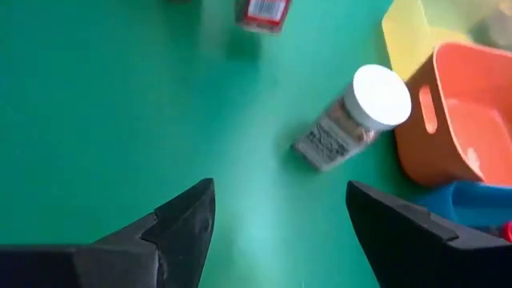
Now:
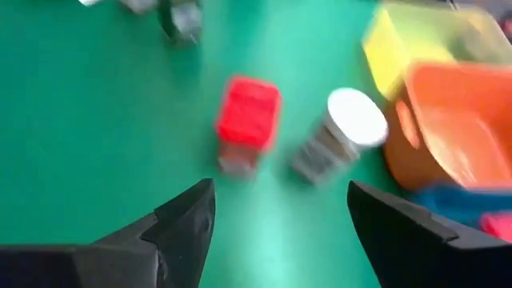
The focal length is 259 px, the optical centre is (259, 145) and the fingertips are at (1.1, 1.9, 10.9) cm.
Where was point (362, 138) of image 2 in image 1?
[387, 120]
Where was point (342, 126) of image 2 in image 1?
[364, 105]
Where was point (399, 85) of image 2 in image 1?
[423, 65]
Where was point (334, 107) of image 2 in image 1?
[358, 84]
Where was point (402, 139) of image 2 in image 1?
[419, 127]
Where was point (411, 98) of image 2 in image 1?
[438, 80]
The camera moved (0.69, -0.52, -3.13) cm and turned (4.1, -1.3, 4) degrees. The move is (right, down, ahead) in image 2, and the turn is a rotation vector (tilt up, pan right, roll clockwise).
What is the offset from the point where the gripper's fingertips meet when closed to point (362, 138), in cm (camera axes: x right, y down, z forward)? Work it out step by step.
In image 1: (387, 120)
Lens distortion: small
Without the rotation = (387, 120) rotated by (-4.1, 1.3, -4) degrees = (392, 129)
Disparity in x = 392 − 362 = 30 px
Pixels from centre = 392 − 259 = 133 px
Depth = (focal length × move right − pixels from centre × move ahead) ÷ disparity = (259 × 0.69 − 133 × (-3.13)) ÷ 30 = (178.71 − (-416.29)) ÷ 30 = 595 ÷ 30 = 19.8 cm
Right of the camera = (x − centre x) × depth ÷ focal length = (362 − 259) × 19.8 ÷ 259 = 7.9 cm
Down from the camera = (y − centre y) × depth ÷ focal length = (138 − 145) × 19.8 ÷ 259 = -0.5 cm
From the fingertips = (right, down, depth) − fingertips = (7.9, -0.5, 19.8) − (1.1, 1.9, 10.9) = (6.8, -2.4, 8.9) cm
Between the fingers? no
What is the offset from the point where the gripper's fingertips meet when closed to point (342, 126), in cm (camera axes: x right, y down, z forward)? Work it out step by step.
In image 1: (364, 105)
Lens distortion: small
Without the rotation = (364, 105) rotated by (-4.1, 1.3, -4) degrees = (367, 116)
Disparity in x = 367 − 342 = 25 px
Pixels from centre = 367 − 259 = 108 px
Depth = (focal length × move right − pixels from centre × move ahead) ÷ disparity = (259 × 0.69 − 108 × (-3.13)) ÷ 25 = (178.71 − (-338.04)) ÷ 25 = 516.75 ÷ 25 = 20.7 cm
Right of the camera = (x − centre x) × depth ÷ focal length = (342 − 259) × 20.7 ÷ 259 = 6.6 cm
Down from the camera = (y − centre y) × depth ÷ focal length = (126 − 145) × 20.7 ÷ 259 = -1.5 cm
From the fingertips = (right, down, depth) − fingertips = (6.6, -1.5, 20.7) − (1.1, 1.9, 10.9) = (5.5, -3.4, 9.8) cm
Between the fingers? no
